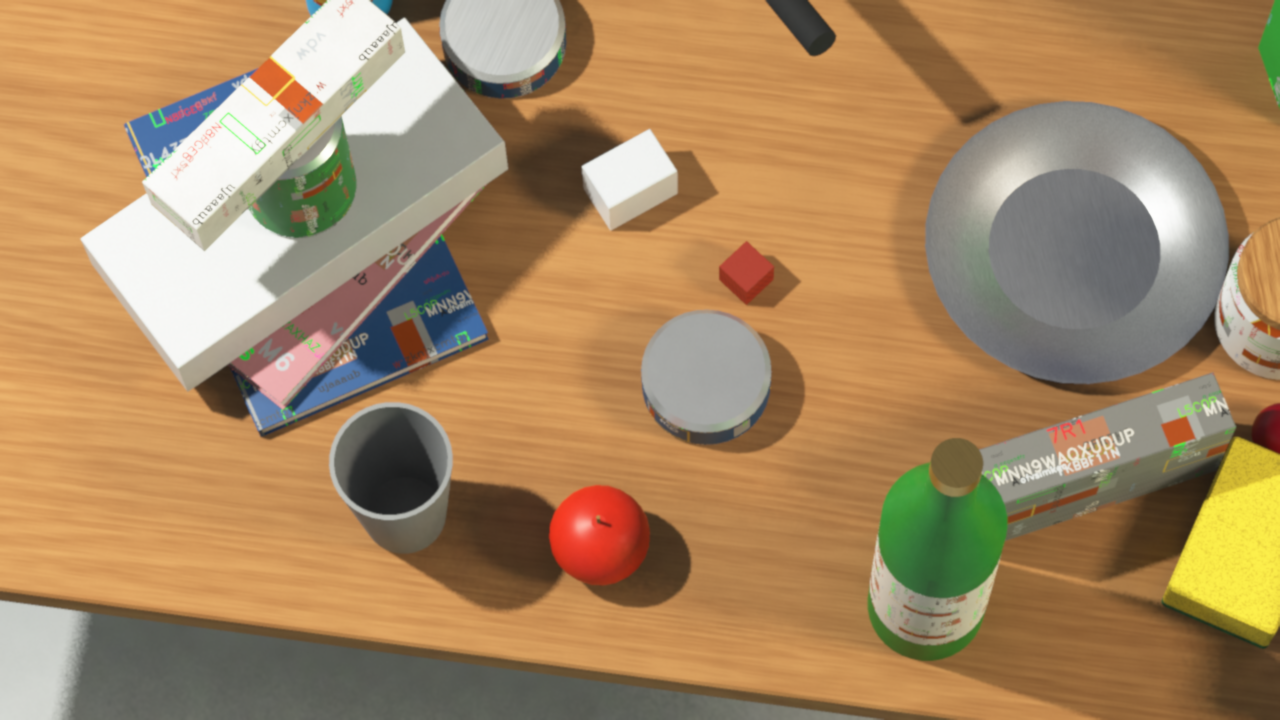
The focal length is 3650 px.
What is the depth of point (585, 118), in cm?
248.1
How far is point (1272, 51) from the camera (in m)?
2.455
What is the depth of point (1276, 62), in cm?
245.2
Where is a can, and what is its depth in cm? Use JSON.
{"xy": [503, 44], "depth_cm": 246.1}
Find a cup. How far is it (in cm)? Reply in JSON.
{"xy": [394, 474], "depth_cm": 238.8}
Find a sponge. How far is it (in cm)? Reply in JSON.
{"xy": [1235, 550], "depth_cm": 233.1}
